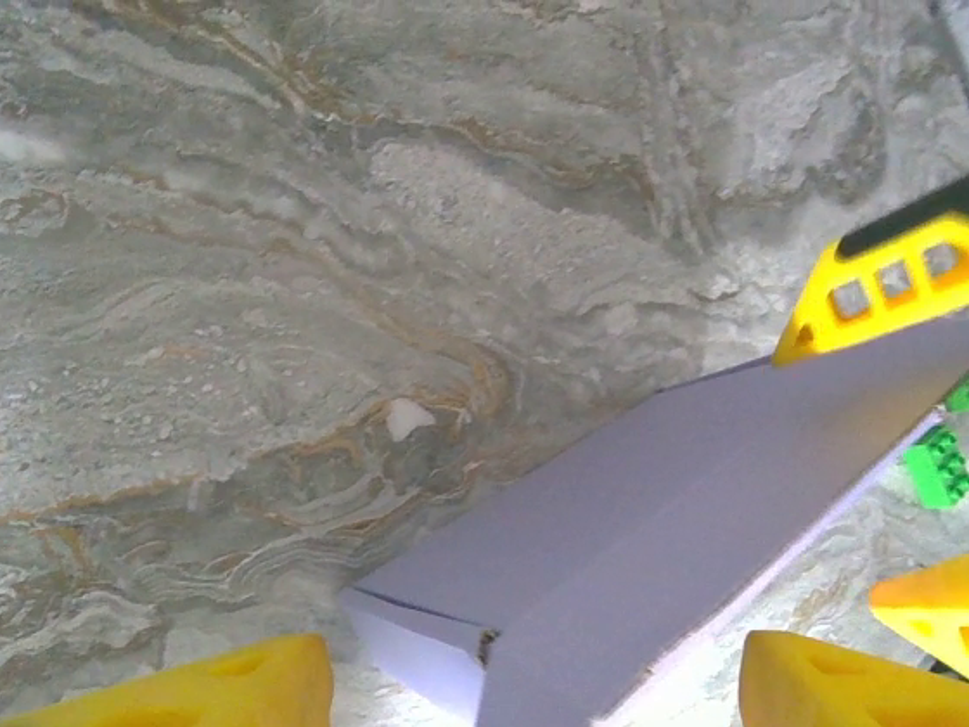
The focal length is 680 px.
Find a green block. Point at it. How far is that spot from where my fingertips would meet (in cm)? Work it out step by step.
Where the fingertips would meet: pixel (533, 672), depth ≈ 9.3 cm
Green block: pixel (933, 459), depth ≈ 44.9 cm
Forward = object depth − fingertip depth = 44.9 − 9.3 = 35.6 cm
Right of the fingertips ≈ 27.2 cm
Down from the fingertips ≈ -0.6 cm
Total distance = √(forward² + right² + down²) = √(35.6² + 27.2² + (-0.6)²) = 44.8 cm
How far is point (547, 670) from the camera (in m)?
0.139
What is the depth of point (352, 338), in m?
0.298
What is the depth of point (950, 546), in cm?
47.3
